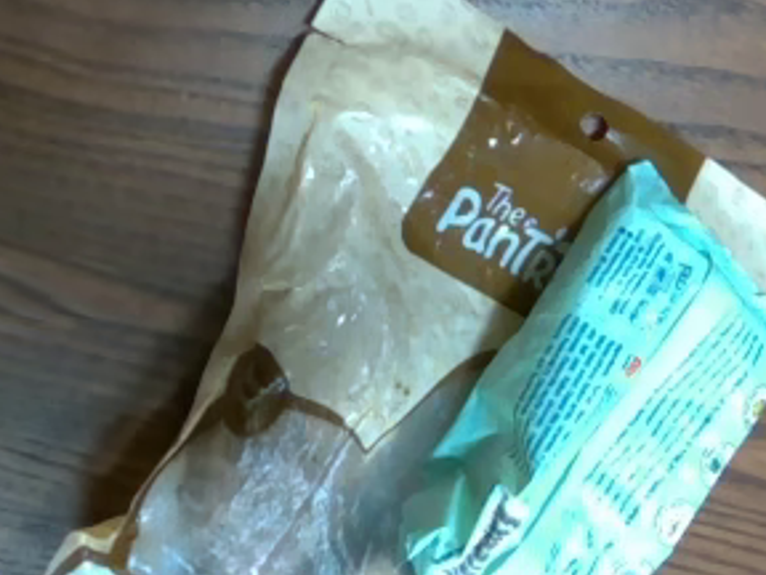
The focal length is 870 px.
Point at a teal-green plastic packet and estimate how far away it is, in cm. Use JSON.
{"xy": [623, 389], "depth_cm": 21.4}
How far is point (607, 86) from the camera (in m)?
0.232
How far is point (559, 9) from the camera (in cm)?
22.5
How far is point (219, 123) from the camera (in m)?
0.219
